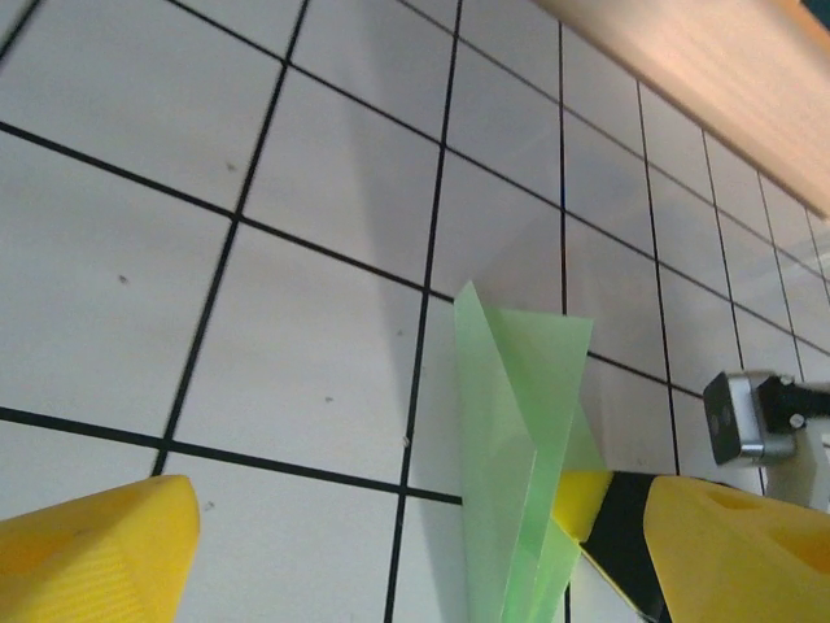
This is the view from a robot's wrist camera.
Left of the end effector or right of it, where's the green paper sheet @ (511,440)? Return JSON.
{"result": "right"}

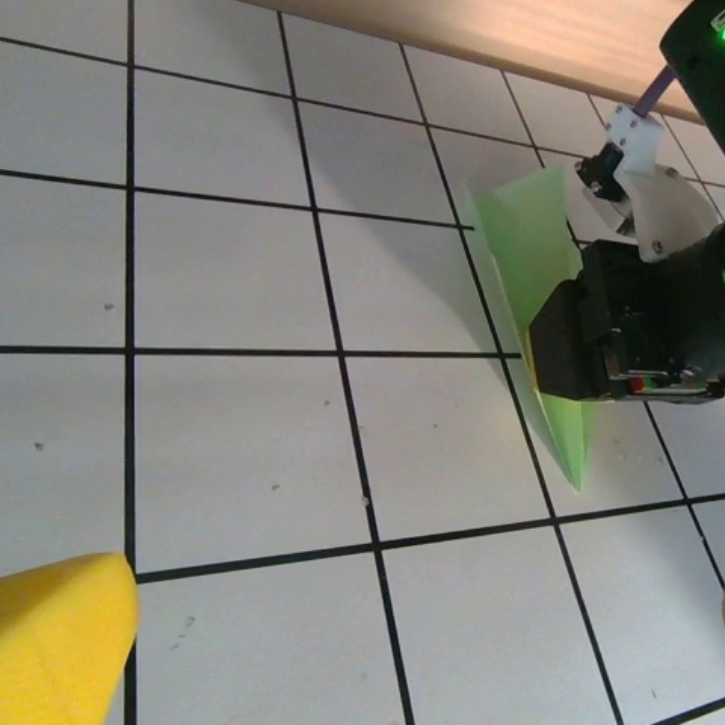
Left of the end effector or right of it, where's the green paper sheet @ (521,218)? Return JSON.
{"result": "right"}

